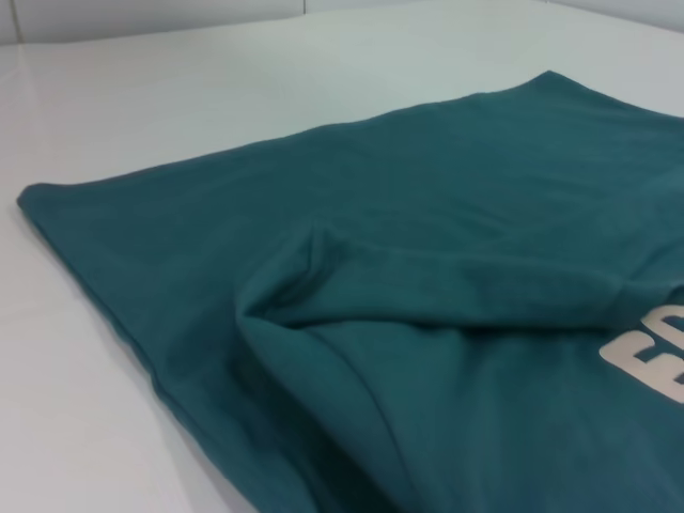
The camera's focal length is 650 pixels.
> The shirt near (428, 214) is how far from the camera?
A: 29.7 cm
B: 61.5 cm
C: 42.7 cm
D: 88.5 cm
C
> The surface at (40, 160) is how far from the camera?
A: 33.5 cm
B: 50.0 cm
B
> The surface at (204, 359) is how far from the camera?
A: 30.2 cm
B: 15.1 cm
A
